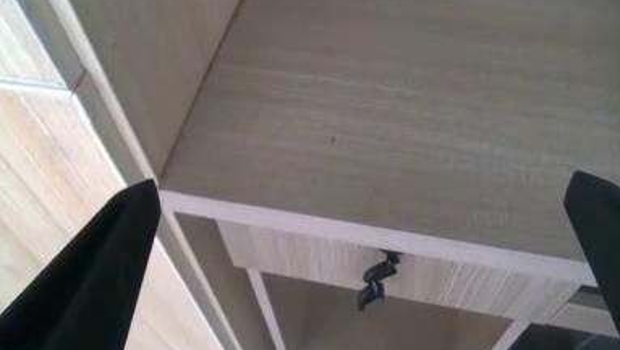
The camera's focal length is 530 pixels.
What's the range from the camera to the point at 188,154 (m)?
0.375 metres
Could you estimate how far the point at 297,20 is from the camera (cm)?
44.6 centimetres
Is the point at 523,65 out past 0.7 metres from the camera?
nope
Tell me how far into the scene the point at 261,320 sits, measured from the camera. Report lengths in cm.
69.9 centimetres
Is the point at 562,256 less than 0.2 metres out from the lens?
nope
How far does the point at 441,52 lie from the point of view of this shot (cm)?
41.8 centimetres
